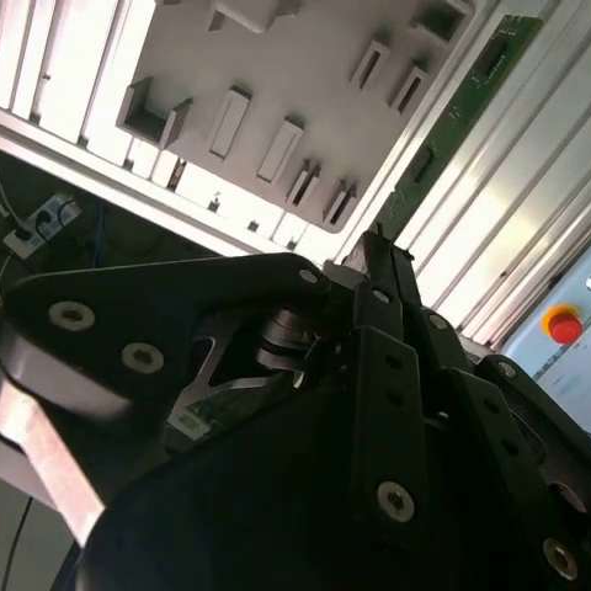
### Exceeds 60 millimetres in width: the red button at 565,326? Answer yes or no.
No

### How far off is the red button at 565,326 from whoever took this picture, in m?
0.454

